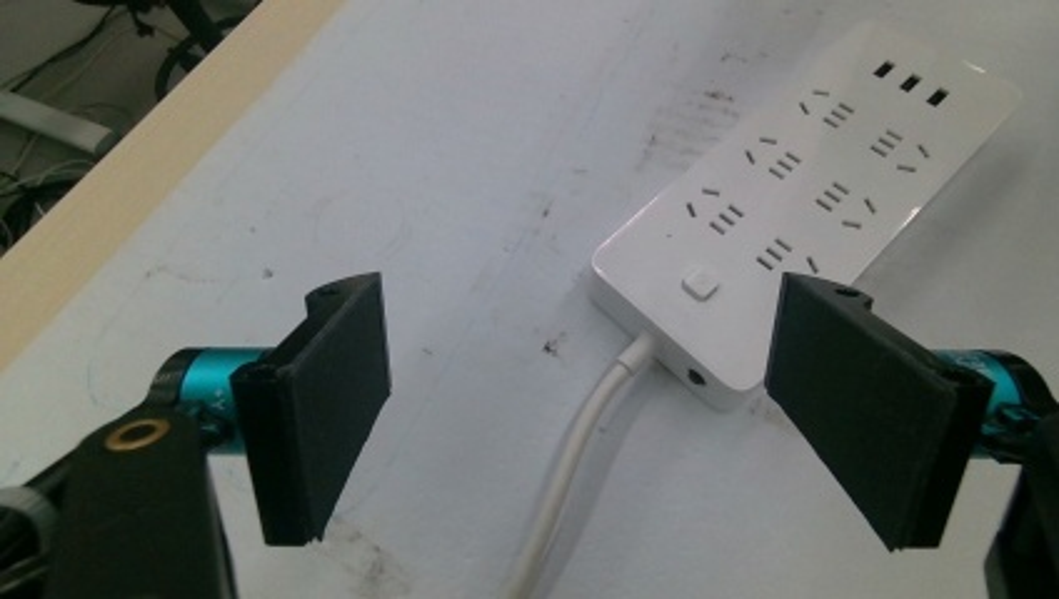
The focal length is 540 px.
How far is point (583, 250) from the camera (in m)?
0.28
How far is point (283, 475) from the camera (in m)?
0.07
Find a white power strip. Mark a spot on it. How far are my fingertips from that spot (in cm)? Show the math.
Where the fingertips would meet: at (575, 335), depth: about 11.4 cm
White power strip: at (795, 200), depth: about 24.3 cm
Ahead = object depth - fingertip depth = 24.3 - 11.4 = 12.9 cm
Right of the fingertips: about 11.0 cm
Down from the fingertips: about -5.2 cm
Straight-line distance = sqrt(ahead^2 + right^2 + down^2) = sqrt(12.9^2 + 11.0^2 + (-5.2)^2) = 17.7 cm
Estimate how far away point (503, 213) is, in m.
0.29
